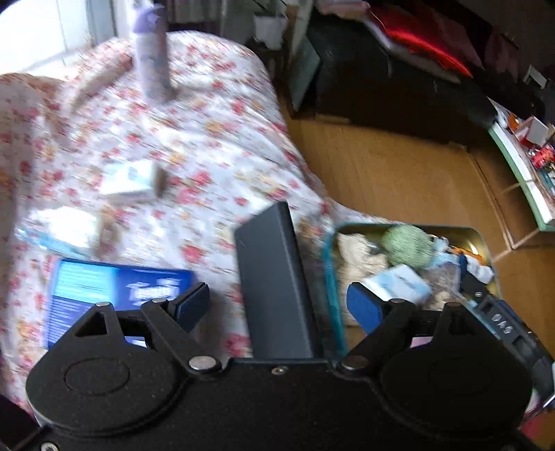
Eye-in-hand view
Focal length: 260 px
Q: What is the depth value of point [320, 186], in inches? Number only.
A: 17
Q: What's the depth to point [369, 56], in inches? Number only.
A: 29
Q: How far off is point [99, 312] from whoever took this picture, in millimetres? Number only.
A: 75
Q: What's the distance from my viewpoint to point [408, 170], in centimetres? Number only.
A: 94
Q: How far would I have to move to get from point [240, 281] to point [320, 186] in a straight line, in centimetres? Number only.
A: 25
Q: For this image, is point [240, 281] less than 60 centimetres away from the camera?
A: yes
